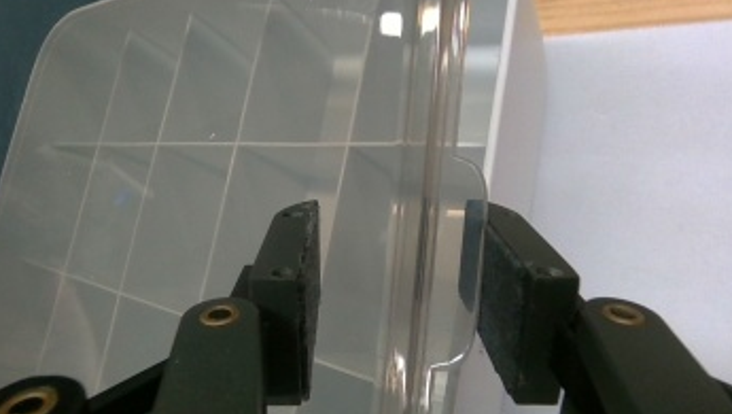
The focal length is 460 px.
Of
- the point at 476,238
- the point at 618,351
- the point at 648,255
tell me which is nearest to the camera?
the point at 618,351

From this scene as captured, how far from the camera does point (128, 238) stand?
0.251 m

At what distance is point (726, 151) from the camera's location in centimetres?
16.0

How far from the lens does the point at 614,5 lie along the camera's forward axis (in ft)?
0.696

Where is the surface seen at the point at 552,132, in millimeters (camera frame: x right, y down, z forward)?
(77, -31, 192)

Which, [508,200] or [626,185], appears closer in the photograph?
[508,200]

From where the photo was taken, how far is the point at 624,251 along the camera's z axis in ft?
0.554

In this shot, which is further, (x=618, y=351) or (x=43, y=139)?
(x=43, y=139)

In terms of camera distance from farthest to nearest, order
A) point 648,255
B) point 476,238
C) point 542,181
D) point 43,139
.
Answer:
point 43,139, point 542,181, point 648,255, point 476,238

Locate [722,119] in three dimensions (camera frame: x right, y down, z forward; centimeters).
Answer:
(12.4, -3.0, 16.3)

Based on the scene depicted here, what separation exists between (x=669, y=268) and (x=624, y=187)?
3.2 centimetres

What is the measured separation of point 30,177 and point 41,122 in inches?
1.38

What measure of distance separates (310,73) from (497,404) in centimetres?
16.1

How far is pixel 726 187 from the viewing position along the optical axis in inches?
6.21

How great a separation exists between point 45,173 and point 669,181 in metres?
0.328

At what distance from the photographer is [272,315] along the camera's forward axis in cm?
7.3

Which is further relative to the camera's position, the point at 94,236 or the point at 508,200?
the point at 94,236

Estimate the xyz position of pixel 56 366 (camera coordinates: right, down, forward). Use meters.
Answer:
(-0.162, 0.083, 0.234)

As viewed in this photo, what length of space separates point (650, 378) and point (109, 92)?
301 millimetres

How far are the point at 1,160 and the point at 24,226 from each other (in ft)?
0.155

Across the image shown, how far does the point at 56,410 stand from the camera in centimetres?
5.4

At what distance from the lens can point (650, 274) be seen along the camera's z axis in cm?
16.3

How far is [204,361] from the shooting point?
0.059 meters
